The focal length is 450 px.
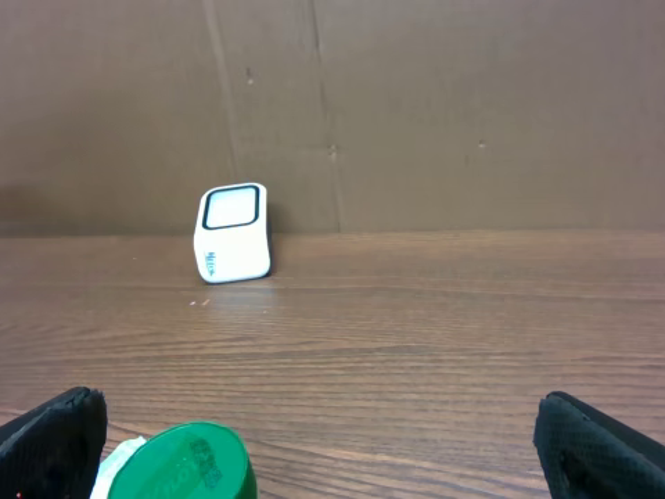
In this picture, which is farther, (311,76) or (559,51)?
(311,76)

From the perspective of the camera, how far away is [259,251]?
0.538 metres

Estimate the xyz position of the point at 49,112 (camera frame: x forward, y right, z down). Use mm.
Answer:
(710, -458, -221)

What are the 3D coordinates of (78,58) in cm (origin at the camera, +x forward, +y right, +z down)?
(65.2, -37.7, -28.2)

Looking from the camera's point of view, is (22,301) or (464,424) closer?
(464,424)

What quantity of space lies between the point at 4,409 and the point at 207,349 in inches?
7.07

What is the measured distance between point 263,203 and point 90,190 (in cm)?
37.8

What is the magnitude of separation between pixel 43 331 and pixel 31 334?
0.013 meters

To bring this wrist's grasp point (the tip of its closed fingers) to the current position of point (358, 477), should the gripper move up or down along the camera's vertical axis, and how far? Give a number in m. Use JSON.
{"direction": "down", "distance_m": 0.113}

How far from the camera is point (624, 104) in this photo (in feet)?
1.645

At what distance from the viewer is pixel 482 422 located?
0.320 meters

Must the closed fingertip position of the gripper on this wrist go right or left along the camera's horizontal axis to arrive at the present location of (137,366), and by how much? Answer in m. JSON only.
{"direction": "left", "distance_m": 0.183}

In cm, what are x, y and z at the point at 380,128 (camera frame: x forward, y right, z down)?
(57.8, 6.1, -15.6)

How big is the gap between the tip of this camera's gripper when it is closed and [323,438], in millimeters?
249

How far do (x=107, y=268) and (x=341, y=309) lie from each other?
1.236 feet

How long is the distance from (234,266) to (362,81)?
0.278 meters

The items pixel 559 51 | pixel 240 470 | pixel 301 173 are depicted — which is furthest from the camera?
pixel 301 173

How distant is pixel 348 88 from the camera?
56.6cm

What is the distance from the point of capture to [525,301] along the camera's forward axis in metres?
0.445

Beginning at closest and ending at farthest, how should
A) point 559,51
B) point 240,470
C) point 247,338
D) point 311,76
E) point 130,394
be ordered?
1. point 240,470
2. point 130,394
3. point 247,338
4. point 559,51
5. point 311,76

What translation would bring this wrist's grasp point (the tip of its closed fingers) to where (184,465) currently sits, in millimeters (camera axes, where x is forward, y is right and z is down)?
(120, -69, 70)

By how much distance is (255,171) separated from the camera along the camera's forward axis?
650 millimetres

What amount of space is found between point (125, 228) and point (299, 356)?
0.503 m

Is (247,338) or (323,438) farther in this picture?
(247,338)

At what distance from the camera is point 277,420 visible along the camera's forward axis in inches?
13.48

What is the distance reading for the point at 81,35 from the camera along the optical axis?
633 mm

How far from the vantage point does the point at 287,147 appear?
2.039 feet
